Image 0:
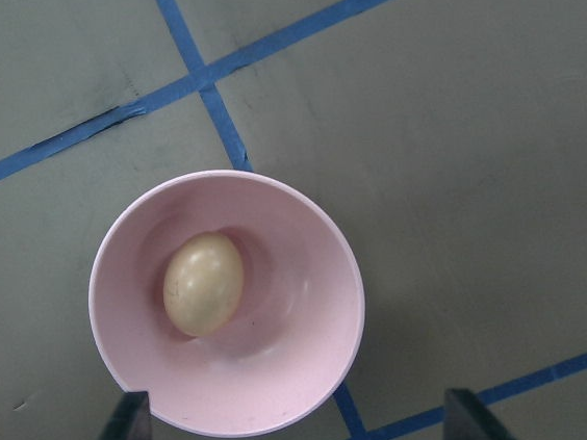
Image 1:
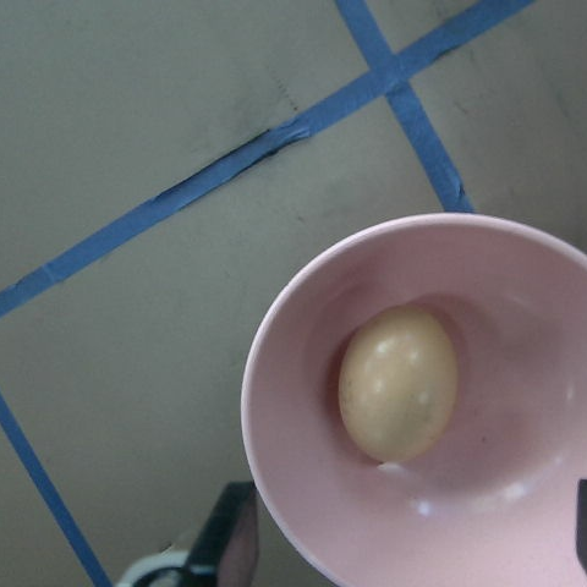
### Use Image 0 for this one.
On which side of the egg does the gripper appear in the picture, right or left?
right

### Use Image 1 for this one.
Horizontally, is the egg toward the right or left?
right

